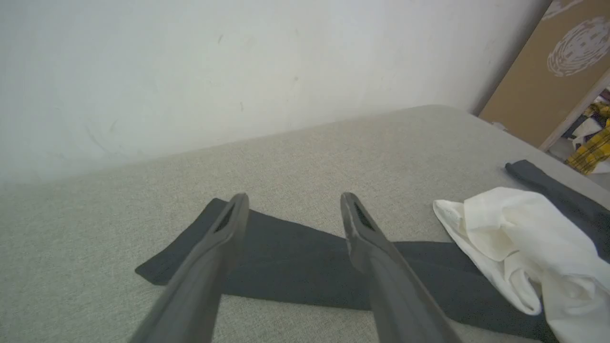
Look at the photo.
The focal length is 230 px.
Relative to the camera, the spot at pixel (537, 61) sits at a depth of 0.692 meters.
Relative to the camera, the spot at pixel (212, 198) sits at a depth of 0.280 meters.
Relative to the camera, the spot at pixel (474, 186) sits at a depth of 0.346 meters.
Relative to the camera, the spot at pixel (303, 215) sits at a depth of 0.268 meters.
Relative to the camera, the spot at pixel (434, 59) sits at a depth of 0.686 meters.
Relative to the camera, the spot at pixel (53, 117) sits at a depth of 0.351 meters.
